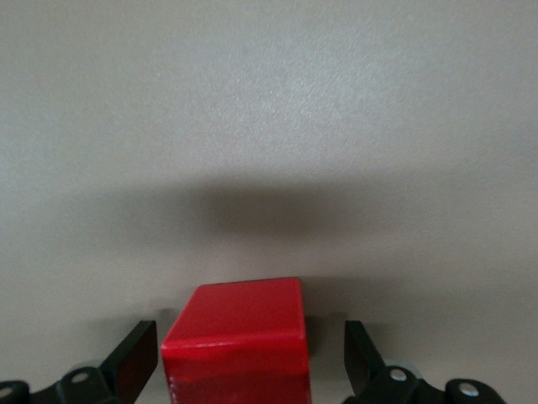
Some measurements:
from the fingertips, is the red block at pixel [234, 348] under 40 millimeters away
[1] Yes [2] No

[2] No

